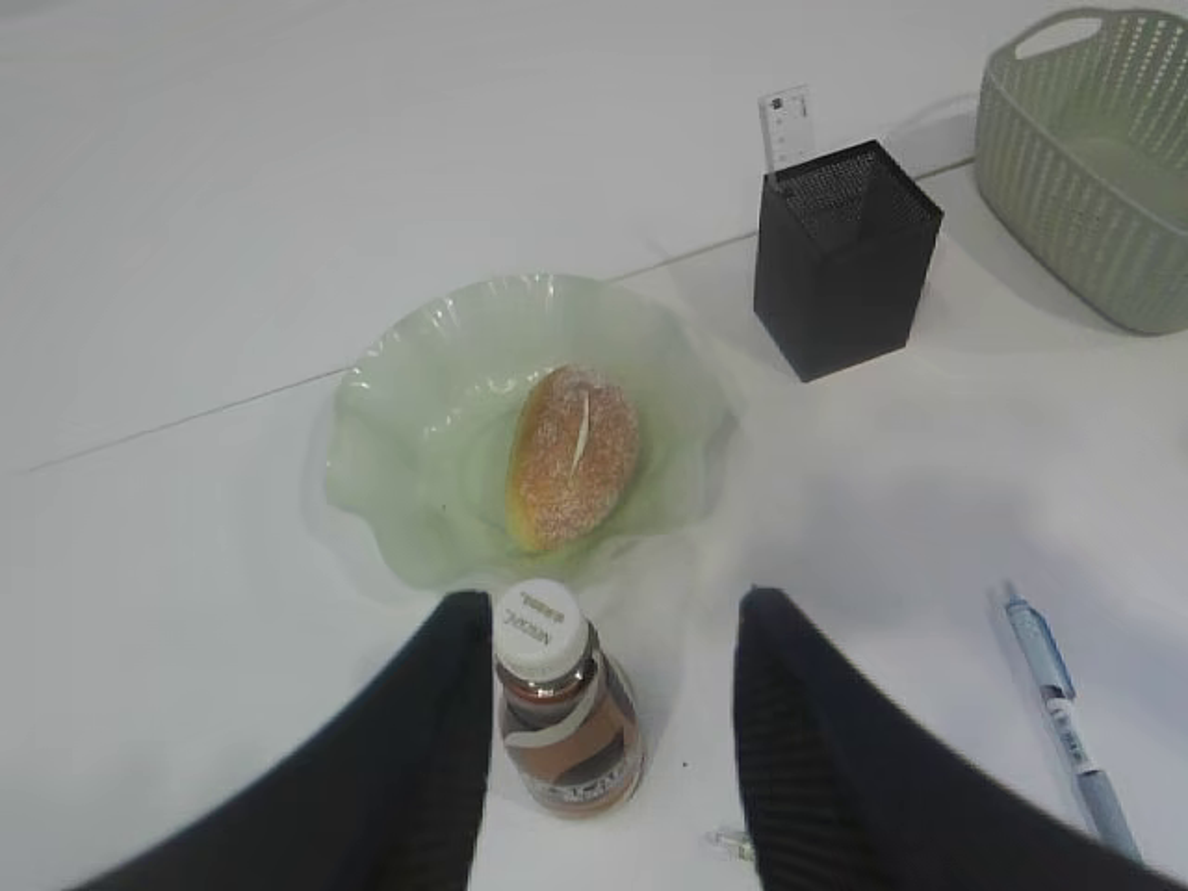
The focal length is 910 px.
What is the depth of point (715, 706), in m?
0.446
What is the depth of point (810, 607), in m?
0.472
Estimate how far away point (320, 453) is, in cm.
56.2
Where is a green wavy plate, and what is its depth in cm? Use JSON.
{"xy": [400, 464], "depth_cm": 52.3}
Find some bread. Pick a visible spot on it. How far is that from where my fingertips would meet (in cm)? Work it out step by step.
Where the fingertips would meet: at (612, 656), depth ≈ 12.0 cm
Bread: at (567, 457), depth ≈ 46.7 cm
Forward = object depth - fingertip depth = 46.7 - 12.0 = 34.7 cm
Right of the fingertips ≈ -1.7 cm
Down from the fingertips ≈ -1.0 cm
Total distance = √(forward² + right² + down²) = √(34.7² + (-1.7)² + (-1.0)²) = 34.8 cm
